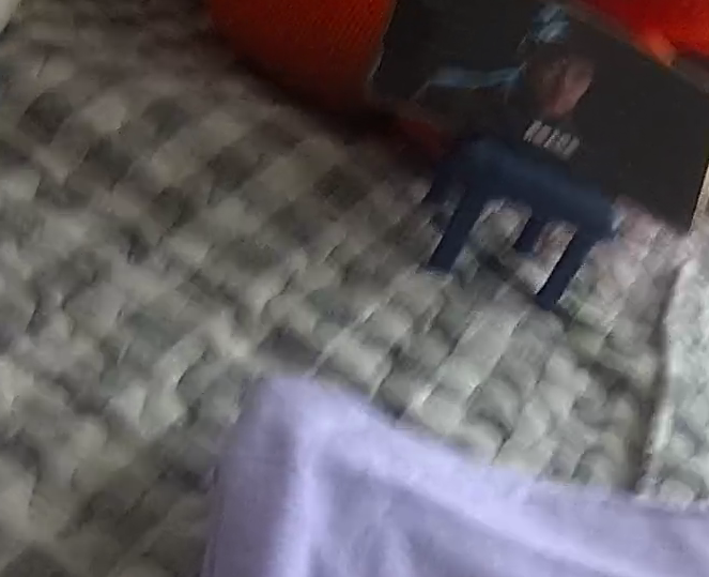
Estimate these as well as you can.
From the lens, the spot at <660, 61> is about 342 millimeters away.
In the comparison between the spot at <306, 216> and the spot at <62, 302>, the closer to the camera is the spot at <62, 302>.
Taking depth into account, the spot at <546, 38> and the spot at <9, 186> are 222 millimeters apart.
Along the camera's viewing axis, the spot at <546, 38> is 329 millimeters out.
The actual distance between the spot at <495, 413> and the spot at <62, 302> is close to 153 millimeters.
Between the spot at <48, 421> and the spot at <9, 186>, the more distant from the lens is the spot at <9, 186>.
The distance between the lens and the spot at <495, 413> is 282 millimeters.
